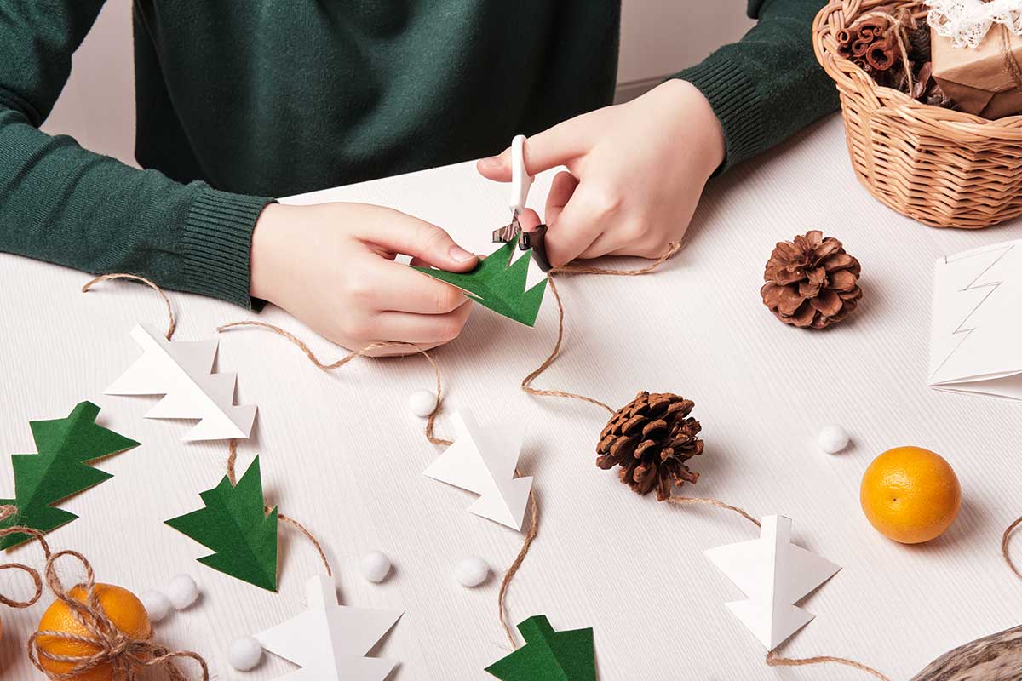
Question: What's the depth to the paper tree cutout located at (185,386)? Roughly is fine. Write numbers in words.
Answer: twenty-nine inches

Question: Can you estimate how far the paper tree cutout located at (185,386) is from the pine cone located at (651,443)? Roughly is fine. Write numbers in words.
Answer: eleven inches

Question: Depth of the green felt tree shape located at (499,284) from the viewer? Roughly is fine. Write numbers in words.
Answer: twenty-eight inches

Question: Which has the lower depth value, the spot at (143,307) or the pine cone located at (651,443)?
Answer: the pine cone located at (651,443)

